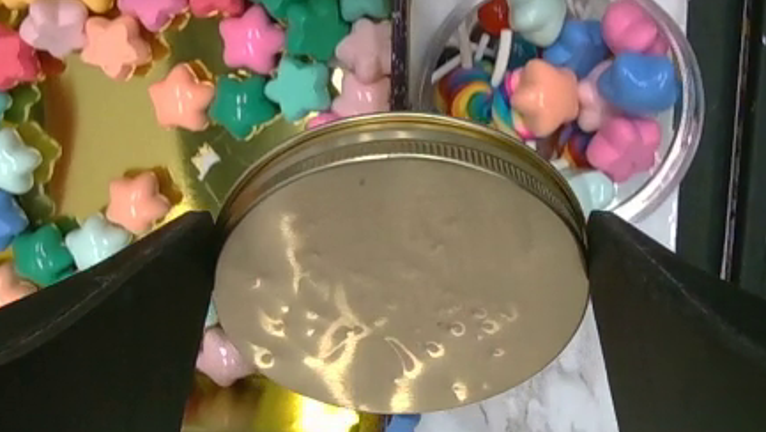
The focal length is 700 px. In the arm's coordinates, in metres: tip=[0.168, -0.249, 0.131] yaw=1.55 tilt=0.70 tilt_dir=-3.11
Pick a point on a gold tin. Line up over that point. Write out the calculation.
Gold tin: pixel (404, 268)
Going straight down, the gripper lands at: (405, 226)
Offset right in the picture ≈ 0.000 m
Offset up in the picture ≈ -0.007 m
Picture right, in the arm's axes = (cos(yaw), sin(yaw)) = (cos(1.55), sin(1.55)) = (0.021, 1.000)
Picture up, in the arm's axes = (-sin(yaw), cos(yaw)) = (-1.000, 0.021)
Move = offset right · picture right + offset up · picture up = 0.000 · (0.021, 1.000) + (-0.007) · (-1.000, 0.021) = (0.007, 0.000) m
New position = tip + move = (0.168, -0.249) + (0.007, 0.000) = (0.175, -0.249) m
Length of the move = √(0.007² + 0.000²) = 0.007 m
Already lined up (within 0.02 m)? 0.007 < 0.02, so yes
